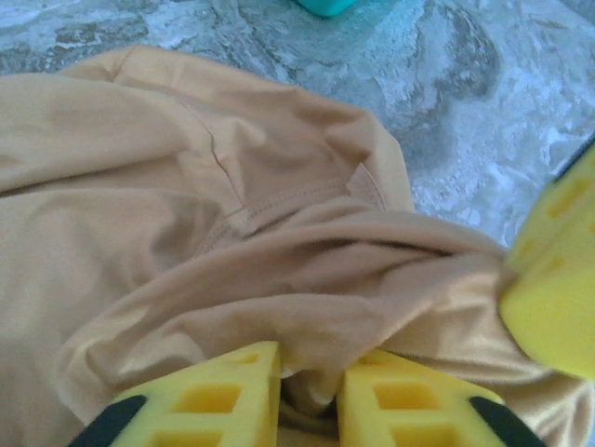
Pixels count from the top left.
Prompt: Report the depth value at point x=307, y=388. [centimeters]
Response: roughly 8.1 centimeters

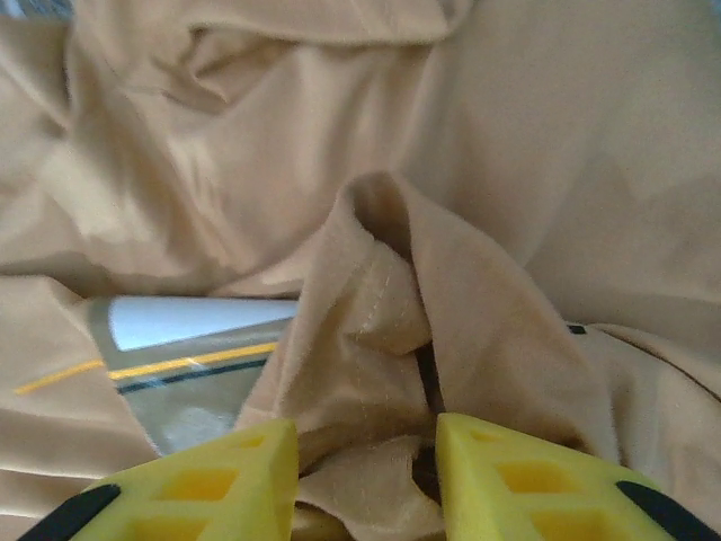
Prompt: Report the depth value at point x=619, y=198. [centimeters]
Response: roughly 12.3 centimeters

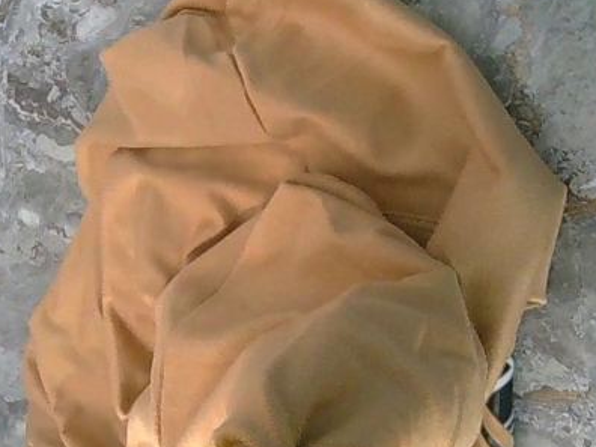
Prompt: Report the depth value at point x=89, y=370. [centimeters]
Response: roughly 34.0 centimeters

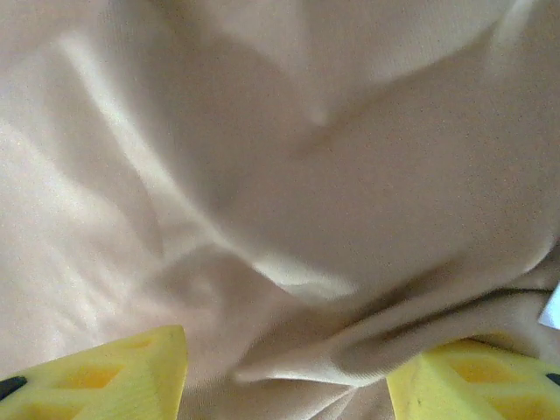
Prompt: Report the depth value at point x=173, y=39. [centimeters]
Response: roughly 8.1 centimeters

